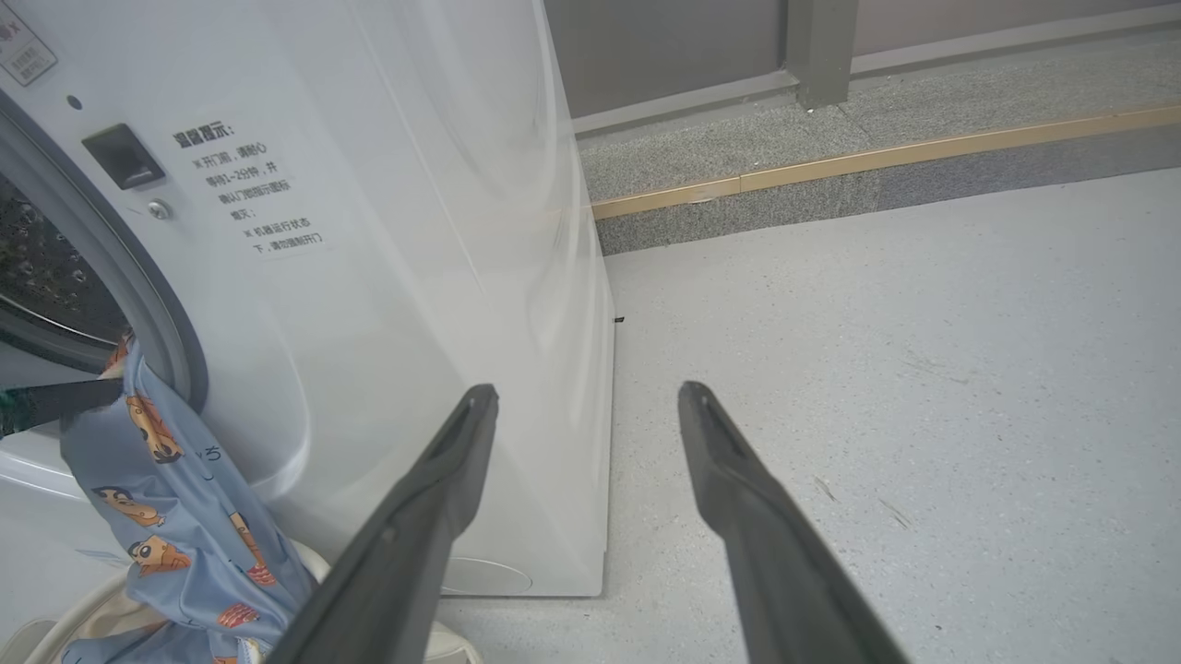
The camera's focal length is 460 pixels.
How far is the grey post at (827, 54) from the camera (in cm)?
92.0
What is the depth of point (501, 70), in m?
0.334
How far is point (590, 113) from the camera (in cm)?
109.8
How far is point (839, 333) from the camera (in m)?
0.670
